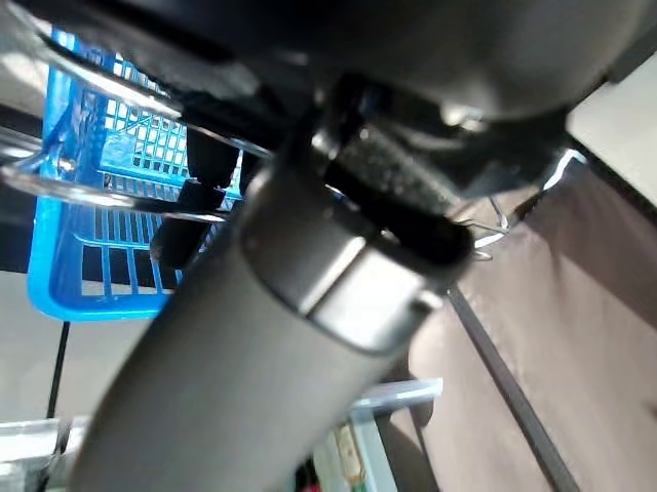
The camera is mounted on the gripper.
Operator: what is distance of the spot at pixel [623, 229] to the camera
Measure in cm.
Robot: roughly 75.6 centimeters
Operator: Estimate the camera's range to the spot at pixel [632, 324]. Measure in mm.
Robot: roughly 733 millimeters
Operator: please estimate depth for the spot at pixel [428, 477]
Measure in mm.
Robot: roughly 1058 millimeters
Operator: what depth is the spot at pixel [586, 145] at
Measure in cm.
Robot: roughly 66.7 centimeters
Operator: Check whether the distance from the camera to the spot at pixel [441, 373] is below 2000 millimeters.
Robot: yep
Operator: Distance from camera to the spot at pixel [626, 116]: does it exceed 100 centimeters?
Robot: nope
